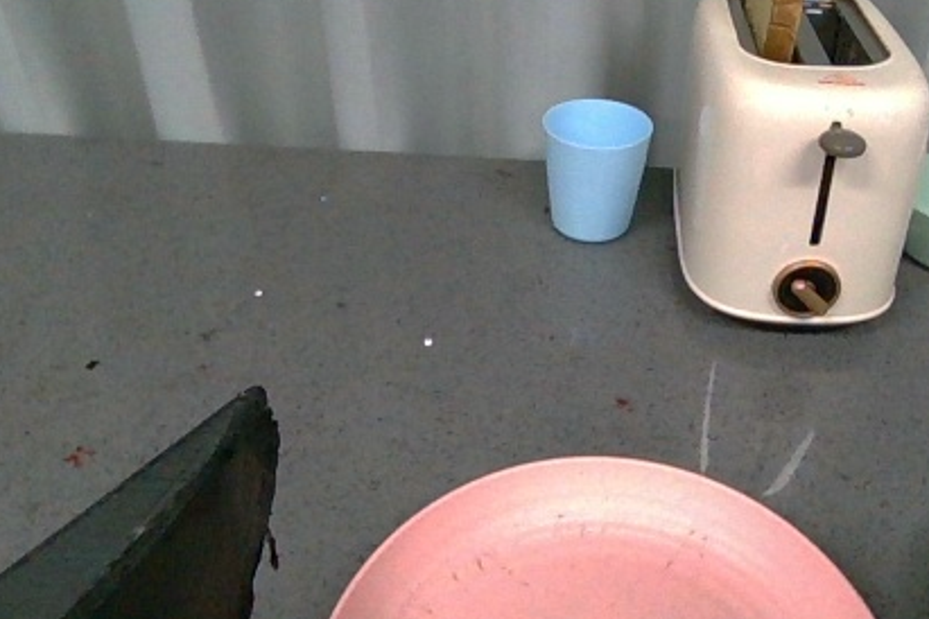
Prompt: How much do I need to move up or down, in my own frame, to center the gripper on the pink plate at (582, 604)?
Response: 10.9 inches down

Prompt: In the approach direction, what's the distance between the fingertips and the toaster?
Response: 15.0 inches

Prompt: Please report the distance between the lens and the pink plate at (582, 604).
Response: 15.9 inches

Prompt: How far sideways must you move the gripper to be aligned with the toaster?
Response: 4.9 inches to the right

